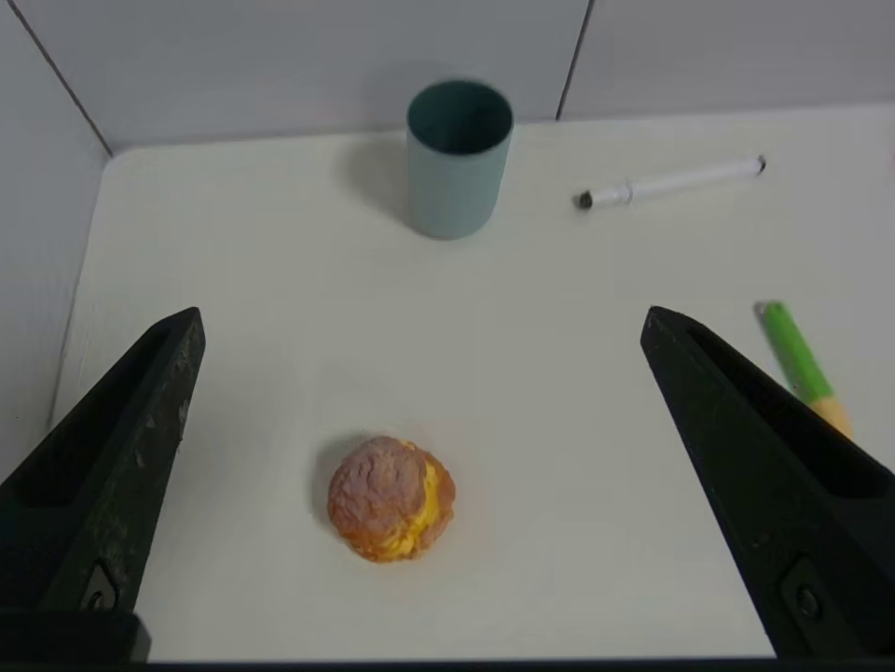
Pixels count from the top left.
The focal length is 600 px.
The span of the bun from edge to edge is 72mm.
